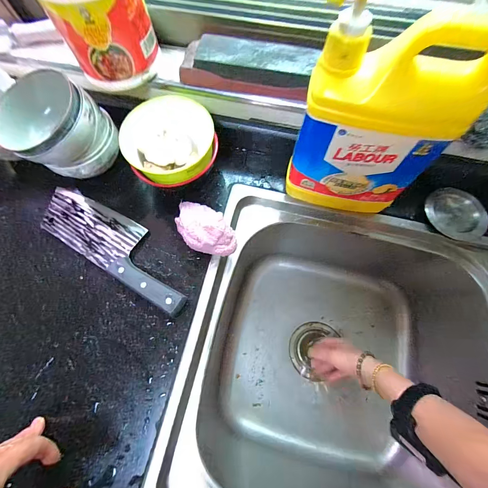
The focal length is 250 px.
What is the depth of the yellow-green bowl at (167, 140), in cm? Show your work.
Opposite edges: (118, 136), (215, 136)
Real span: about 13.4 cm
Span in pixels = 215 - 118 = 97 px
Depth = focal length * real span / span in pixels = 250 * 13.4 / 97 = 34.5 cm
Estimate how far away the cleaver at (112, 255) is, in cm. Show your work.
Opposite edges: (48, 204), (187, 299)
Real span: about 24.2 cm
Span in pixels = sqrt((187 - 48)^2 + (299 - 204)^2) = 168 px
Depth = focal length * real span / span in pixels = 250 * 24.2 / 168 = 36.0 cm
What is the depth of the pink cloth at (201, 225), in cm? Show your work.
Opposite edges: (177, 230), (234, 230)
Real span: about 7.9 cm
Span in pixels = 234 - 177 = 57 px
Depth = focal length * real span / span in pixels = 250 * 7.9 / 57 = 34.6 cm
